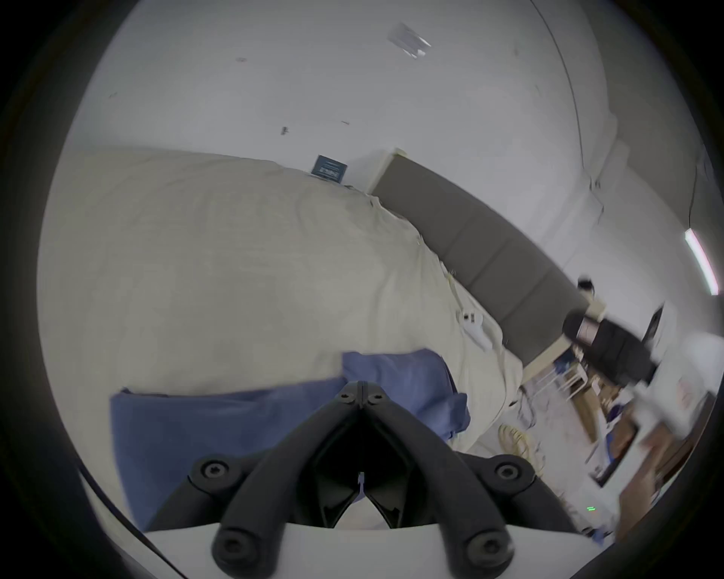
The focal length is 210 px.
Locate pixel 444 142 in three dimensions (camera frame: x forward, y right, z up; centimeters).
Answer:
(115.1, 55.1, 99.9)

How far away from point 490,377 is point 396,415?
1.655 feet

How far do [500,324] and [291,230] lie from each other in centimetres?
65.5

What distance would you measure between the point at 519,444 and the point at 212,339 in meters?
1.751

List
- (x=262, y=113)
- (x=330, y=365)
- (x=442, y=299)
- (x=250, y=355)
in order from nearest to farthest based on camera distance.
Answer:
1. (x=250, y=355)
2. (x=330, y=365)
3. (x=442, y=299)
4. (x=262, y=113)

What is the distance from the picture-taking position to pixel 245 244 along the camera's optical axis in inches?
13.83

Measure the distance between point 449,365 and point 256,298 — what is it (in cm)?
37.8

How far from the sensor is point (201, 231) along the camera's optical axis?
0.310 m

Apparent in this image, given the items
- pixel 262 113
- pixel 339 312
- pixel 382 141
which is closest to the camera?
pixel 339 312

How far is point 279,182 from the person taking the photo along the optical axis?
663 mm

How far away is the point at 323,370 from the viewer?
0.267 metres

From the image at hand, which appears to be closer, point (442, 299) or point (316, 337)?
point (316, 337)

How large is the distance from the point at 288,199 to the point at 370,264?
0.326m

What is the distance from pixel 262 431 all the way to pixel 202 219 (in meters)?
0.392

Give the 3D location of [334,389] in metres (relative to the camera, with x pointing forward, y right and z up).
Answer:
(0.246, -0.035, -0.124)

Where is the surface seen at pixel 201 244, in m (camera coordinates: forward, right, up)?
(0.293, -0.274, 0.079)

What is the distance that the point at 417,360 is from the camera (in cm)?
32.0

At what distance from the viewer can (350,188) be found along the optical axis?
1093mm

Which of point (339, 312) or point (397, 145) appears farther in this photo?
point (397, 145)

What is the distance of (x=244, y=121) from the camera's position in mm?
665

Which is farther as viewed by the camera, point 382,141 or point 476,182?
point 476,182

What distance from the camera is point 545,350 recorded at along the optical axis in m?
0.456

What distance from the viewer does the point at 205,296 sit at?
24.0cm
